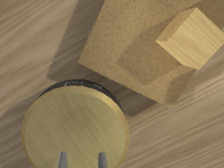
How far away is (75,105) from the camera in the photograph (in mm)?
158

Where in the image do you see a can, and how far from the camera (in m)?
(75, 130), 0.162 m

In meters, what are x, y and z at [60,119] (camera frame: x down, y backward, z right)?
(0.026, -0.159, -0.039)

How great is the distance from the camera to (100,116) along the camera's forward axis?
0.529 ft

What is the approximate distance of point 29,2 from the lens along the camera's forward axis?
173mm

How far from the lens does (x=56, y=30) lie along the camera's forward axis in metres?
0.180

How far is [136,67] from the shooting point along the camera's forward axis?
16.5 cm

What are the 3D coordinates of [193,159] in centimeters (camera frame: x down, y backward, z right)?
(7.2, -21.5, 7.6)

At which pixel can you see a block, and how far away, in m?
(192,38), 0.139 m

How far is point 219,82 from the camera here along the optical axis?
7.93 inches

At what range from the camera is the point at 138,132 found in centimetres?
20.5

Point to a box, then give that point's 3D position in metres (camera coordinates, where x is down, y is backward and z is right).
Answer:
(153, 1), at (-0.055, -0.157, 0.027)

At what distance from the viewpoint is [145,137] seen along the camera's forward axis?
0.677ft
